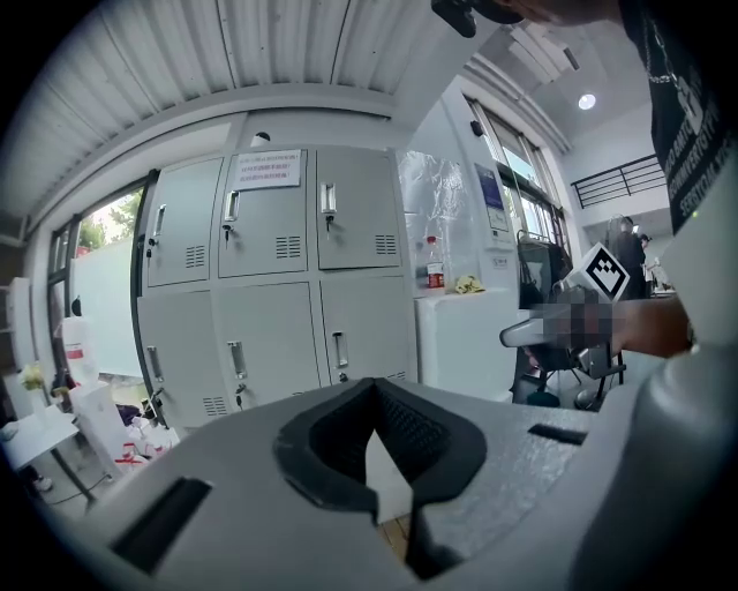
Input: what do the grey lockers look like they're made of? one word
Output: Metal
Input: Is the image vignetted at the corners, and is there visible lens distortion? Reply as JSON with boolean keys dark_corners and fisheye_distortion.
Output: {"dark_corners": true, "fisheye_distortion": true}
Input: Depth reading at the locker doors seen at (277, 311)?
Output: The depth is 44.5 centimeters.
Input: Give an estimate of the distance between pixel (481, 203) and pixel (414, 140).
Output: roughly 78.3 centimeters
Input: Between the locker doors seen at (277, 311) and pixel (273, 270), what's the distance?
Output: Estimated: 11.3 centimeters.
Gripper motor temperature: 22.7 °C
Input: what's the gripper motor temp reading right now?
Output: 22.7 °C
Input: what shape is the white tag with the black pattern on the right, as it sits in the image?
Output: It's a square tilted onto one corner, so it looks like a diamond.
